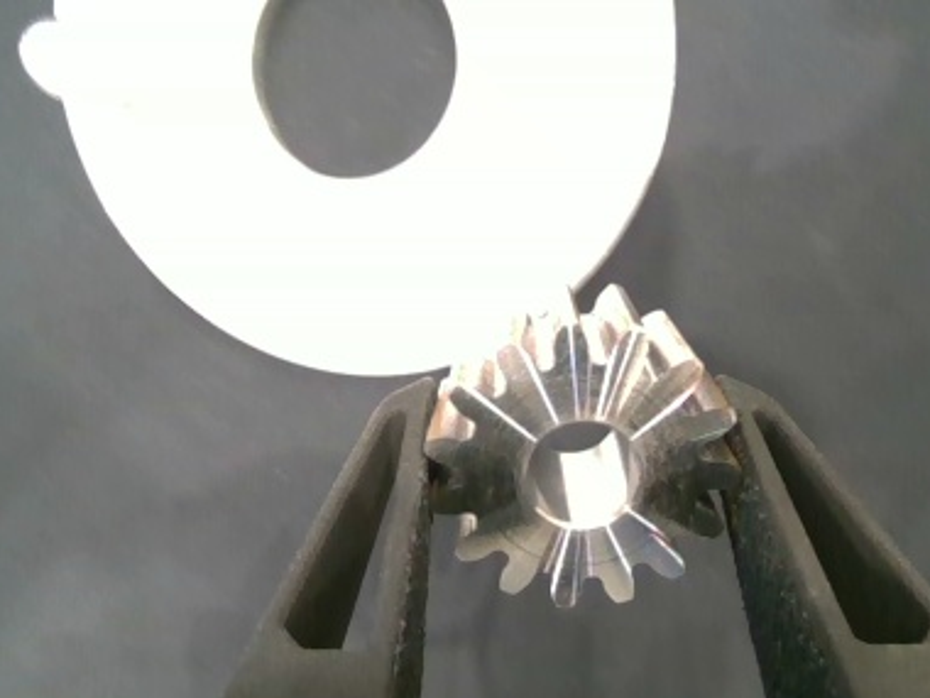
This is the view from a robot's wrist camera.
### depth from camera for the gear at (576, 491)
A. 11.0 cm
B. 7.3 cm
A. 11.0 cm

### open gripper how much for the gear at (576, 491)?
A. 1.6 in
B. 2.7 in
A. 1.6 in

